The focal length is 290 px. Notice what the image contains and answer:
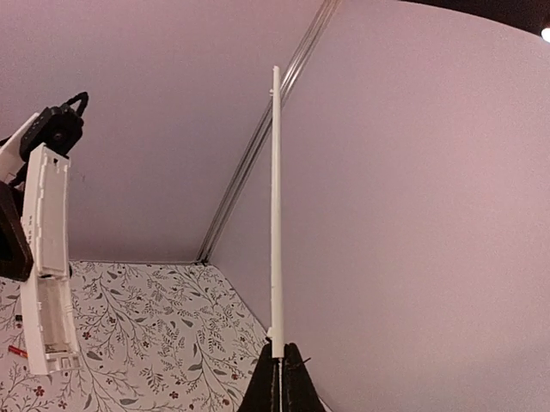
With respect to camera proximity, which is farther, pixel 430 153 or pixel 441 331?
pixel 430 153

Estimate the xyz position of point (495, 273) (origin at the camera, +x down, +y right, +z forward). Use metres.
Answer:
(0.125, 0.394, 0.416)

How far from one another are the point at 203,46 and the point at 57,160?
1.821 feet

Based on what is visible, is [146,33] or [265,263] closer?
[146,33]

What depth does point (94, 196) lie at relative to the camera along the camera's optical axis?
623 mm

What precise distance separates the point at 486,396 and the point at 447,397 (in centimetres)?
8.2

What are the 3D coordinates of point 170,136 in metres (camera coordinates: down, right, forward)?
(-0.166, -0.261, 0.681)

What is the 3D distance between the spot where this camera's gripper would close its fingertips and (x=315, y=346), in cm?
63.0

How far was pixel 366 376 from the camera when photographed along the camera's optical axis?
0.546m

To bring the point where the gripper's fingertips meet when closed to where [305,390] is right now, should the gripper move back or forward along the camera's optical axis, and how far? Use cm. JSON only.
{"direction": "back", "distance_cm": 3.0}

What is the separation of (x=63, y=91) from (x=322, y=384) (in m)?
0.874

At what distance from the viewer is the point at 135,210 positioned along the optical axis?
0.719 metres

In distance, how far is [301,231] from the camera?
720 mm

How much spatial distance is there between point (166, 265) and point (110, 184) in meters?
0.288

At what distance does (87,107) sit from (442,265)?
787mm

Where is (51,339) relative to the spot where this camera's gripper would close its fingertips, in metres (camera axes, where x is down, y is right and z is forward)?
(0.024, -0.128, 0.026)

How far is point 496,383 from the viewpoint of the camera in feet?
1.200

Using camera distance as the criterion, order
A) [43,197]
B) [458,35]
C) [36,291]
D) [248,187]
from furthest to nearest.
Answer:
[248,187]
[458,35]
[43,197]
[36,291]

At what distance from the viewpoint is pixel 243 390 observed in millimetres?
530

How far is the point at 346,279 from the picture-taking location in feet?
2.040

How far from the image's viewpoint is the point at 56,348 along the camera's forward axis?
118mm

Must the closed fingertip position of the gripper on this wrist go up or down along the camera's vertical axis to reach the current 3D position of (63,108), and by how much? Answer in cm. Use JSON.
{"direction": "up", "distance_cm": 12.3}

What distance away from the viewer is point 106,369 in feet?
1.362

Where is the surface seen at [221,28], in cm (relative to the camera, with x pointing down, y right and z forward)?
(-41.8, -13.1, 60.4)

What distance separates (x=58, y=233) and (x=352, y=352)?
61.5 cm

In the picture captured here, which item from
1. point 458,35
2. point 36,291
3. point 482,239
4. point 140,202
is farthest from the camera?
point 140,202
